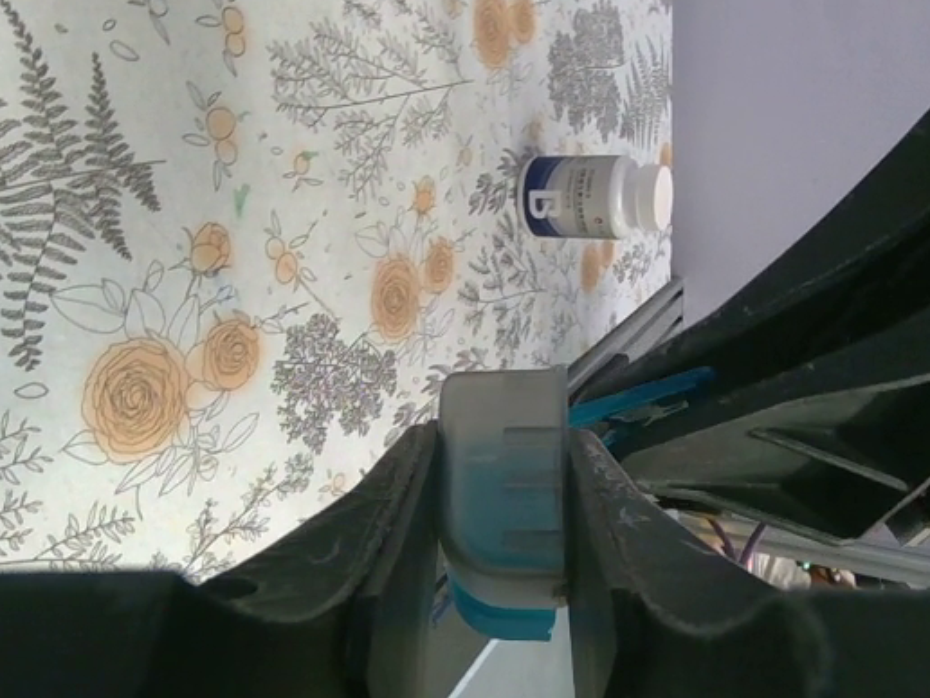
The white bottle is roughly 5 cm across.
The longest measurement of the white bottle is around 9 cm.
In the depth comparison of the white bottle and the floral table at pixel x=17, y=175, the closer one is the floral table.
